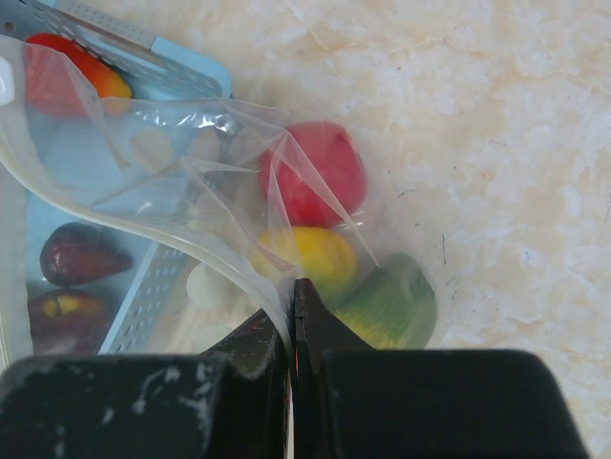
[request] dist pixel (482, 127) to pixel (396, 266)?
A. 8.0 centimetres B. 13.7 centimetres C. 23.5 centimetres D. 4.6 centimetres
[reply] B. 13.7 centimetres
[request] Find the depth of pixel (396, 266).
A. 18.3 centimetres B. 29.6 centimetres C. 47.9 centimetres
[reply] B. 29.6 centimetres
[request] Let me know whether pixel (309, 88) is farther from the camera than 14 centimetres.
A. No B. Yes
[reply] B. Yes
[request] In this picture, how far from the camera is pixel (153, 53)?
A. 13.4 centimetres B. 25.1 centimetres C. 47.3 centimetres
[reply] B. 25.1 centimetres
